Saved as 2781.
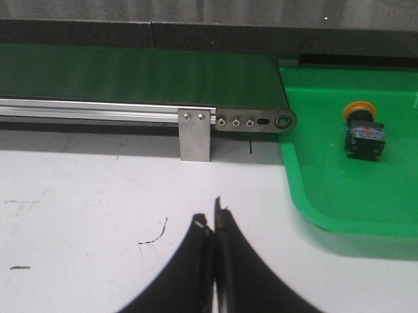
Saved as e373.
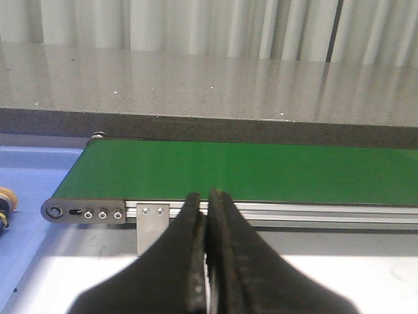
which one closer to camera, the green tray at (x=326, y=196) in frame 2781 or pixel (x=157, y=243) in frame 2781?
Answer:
Pixel (x=157, y=243) in frame 2781
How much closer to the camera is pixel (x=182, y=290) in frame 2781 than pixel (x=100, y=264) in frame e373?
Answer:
271 mm
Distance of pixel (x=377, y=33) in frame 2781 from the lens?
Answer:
460 mm
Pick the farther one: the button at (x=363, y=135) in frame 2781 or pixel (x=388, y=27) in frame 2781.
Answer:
Pixel (x=388, y=27) in frame 2781
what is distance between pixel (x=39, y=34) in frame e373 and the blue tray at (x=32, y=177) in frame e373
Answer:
765 mm
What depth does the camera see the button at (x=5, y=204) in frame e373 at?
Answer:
380 mm
